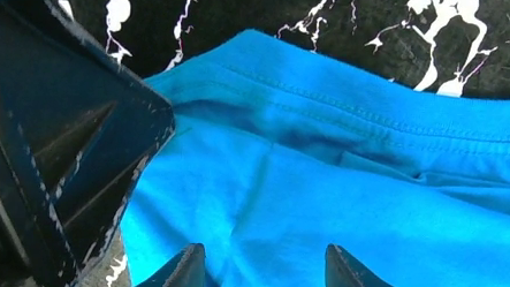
The lateral shift required before the jaws line up with the cloth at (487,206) is 9 centimeters right.
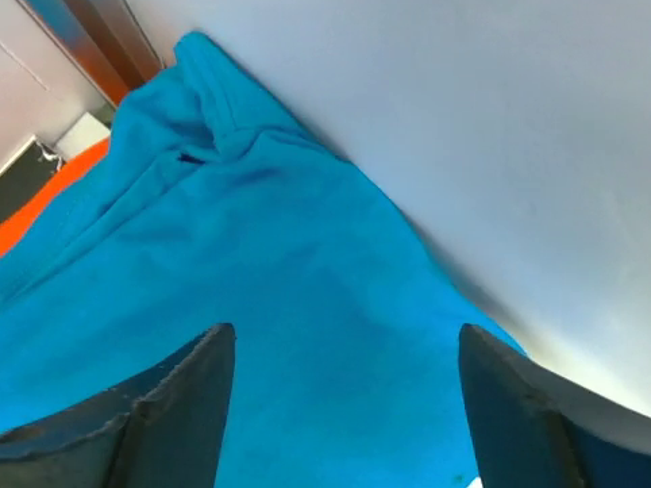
The lateral shift required before the jaws line up with the cloth at (272,239) is 3 centimeters left.
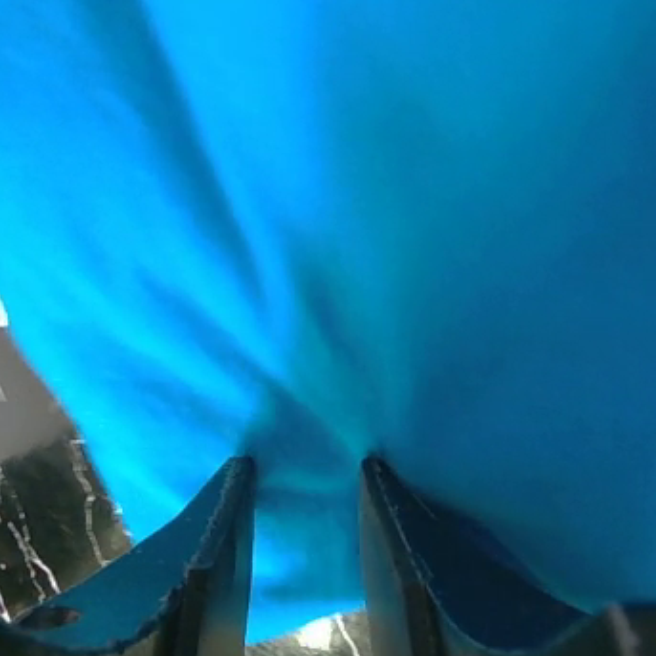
The lateral shift required before the jaws line up with the turquoise cloth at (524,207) is 3 centimeters right.
